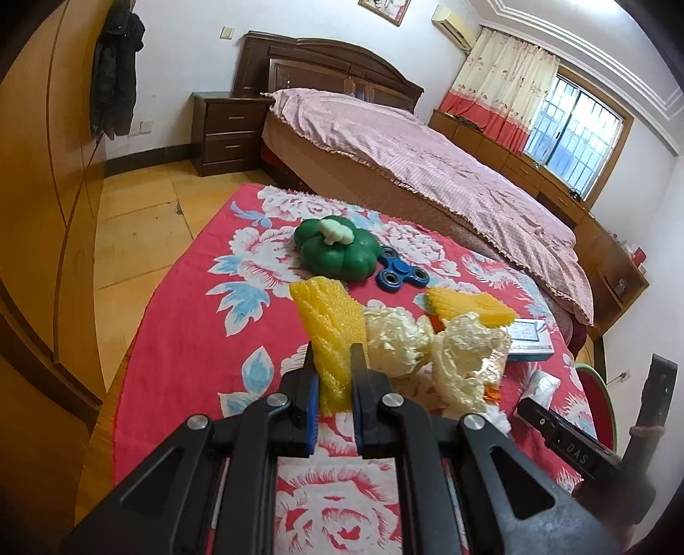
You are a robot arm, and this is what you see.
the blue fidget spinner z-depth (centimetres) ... 29.1
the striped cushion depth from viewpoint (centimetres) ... Striped cushion not visible.
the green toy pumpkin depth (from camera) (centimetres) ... 25.2
